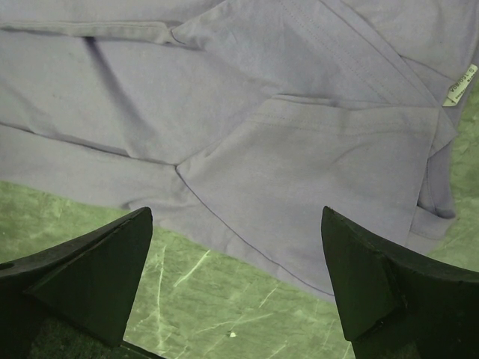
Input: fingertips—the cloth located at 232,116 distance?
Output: 12.9 cm in a straight line.
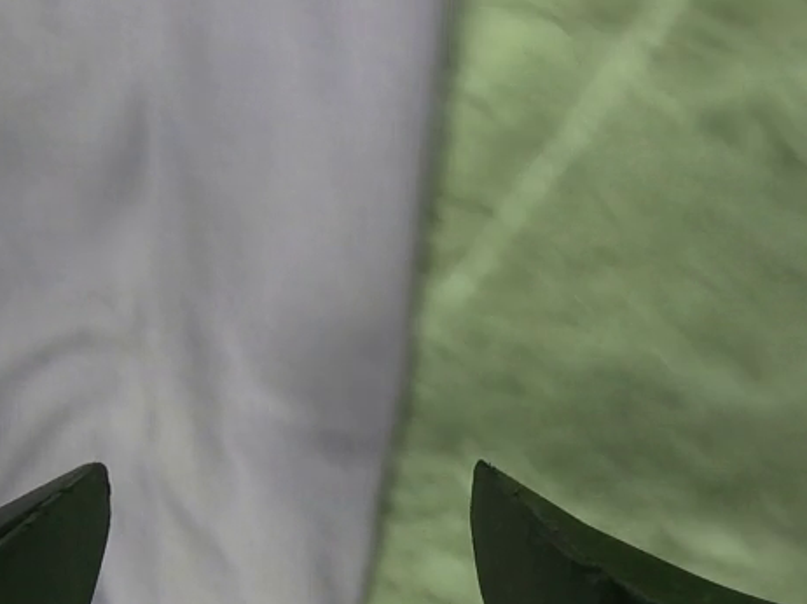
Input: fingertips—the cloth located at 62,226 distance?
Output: 10.6 cm in a straight line.
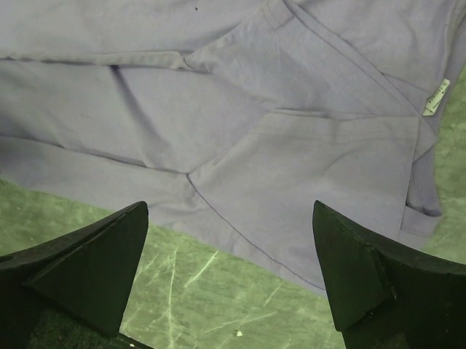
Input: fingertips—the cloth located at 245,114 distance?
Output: 15.2 cm in a straight line.
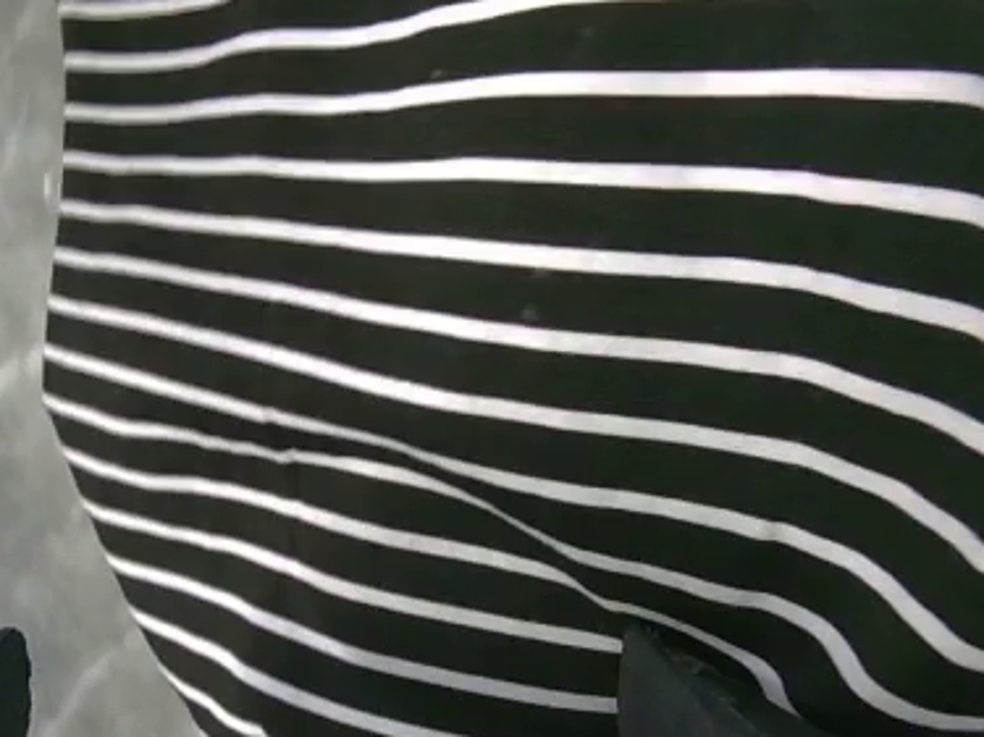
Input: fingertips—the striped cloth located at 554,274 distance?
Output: 6.2 cm in a straight line.
